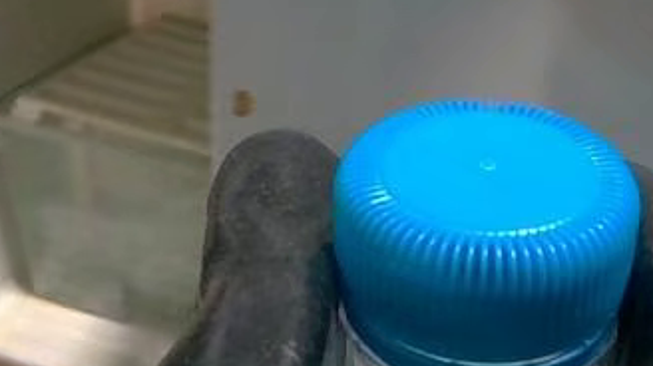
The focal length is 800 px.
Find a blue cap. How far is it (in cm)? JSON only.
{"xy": [488, 215], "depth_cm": 6.9}
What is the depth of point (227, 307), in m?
0.064
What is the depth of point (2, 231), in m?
0.851
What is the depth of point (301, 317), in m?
0.063
